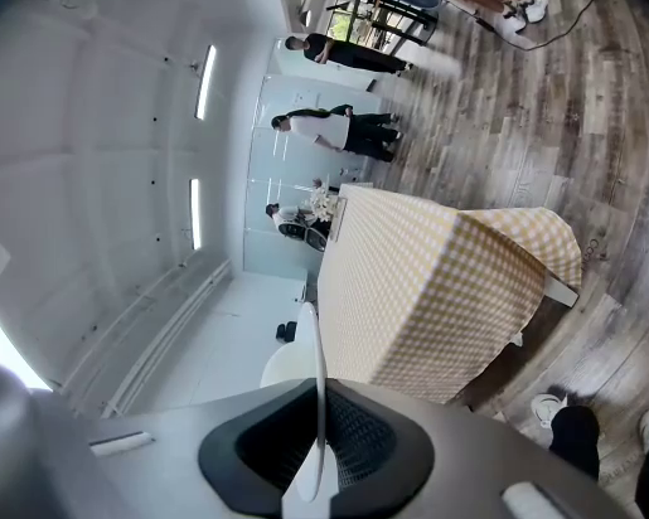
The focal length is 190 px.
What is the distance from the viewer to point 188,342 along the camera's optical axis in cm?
258.7

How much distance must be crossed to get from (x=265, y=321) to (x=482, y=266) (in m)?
3.577

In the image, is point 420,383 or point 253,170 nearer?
point 420,383

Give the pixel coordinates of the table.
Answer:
(425, 284)

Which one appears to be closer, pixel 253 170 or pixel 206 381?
pixel 206 381

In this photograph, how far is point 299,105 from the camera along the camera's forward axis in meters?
3.179

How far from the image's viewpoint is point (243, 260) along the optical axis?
14.317 feet

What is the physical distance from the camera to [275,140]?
3.420m

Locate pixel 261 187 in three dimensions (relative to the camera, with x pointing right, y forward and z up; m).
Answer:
(-1.291, 3.756, 1.517)

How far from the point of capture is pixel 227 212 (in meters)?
3.910

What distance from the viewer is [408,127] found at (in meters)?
1.938

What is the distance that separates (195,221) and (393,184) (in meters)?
3.062

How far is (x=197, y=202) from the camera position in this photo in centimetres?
275.9

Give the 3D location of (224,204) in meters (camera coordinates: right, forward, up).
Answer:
(-2.157, 3.847, 1.233)

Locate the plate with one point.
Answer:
(316, 372)

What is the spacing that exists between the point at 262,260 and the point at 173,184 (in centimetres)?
243.8

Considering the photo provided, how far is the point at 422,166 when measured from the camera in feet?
5.225

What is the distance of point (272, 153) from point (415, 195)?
302.5cm

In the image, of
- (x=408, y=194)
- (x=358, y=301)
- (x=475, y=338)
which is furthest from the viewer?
(x=408, y=194)
